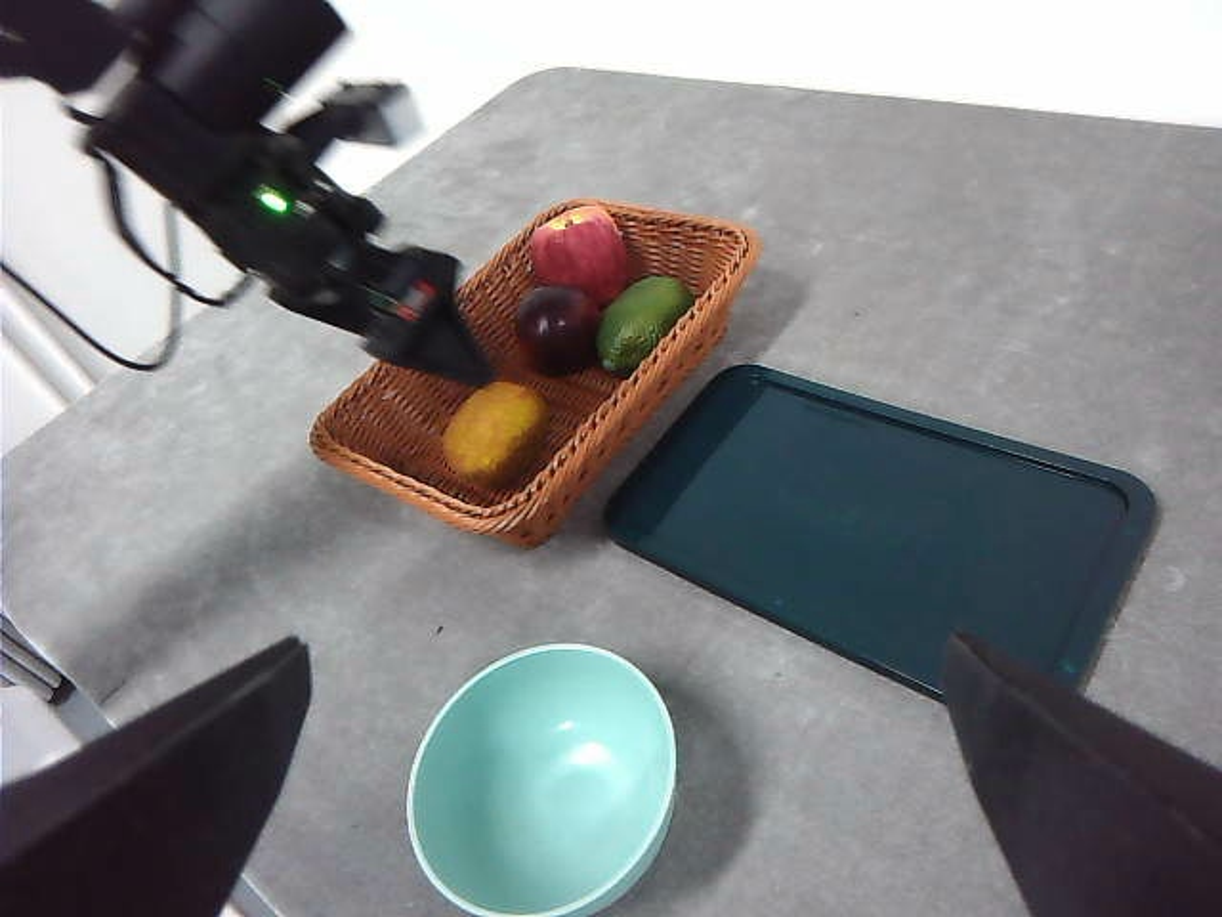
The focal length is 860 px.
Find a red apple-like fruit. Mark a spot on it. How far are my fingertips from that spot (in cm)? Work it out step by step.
Where the fingertips would meet: pixel (633, 662), depth ≈ 12.3 cm
Red apple-like fruit: pixel (579, 249), depth ≈ 60.9 cm
Forward = object depth - fingertip depth = 60.9 - 12.3 = 48.6 cm
Right of the fingertips ≈ -3.4 cm
Down from the fingertips ≈ -17.6 cm
Total distance = √(forward² + right² + down²) = √(48.6² + (-3.4)² + (-17.6)²) = 51.8 cm
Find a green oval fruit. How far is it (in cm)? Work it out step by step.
Position in the image: (646, 310)
Edge pixels: (602, 360), (673, 278)
Span in the image = √((673 - 602)² + (360 - 278)²) = 108 px
Physical span ≈ 7.4 cm
Depth = focal length · physical span / span in the image = 860 · 7.4 / 108 = 58.9 cm
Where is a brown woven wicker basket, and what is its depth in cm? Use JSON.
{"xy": [379, 430], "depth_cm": 58.9}
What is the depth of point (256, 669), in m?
0.110
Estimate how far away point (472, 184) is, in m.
0.873
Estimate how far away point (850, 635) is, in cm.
43.6
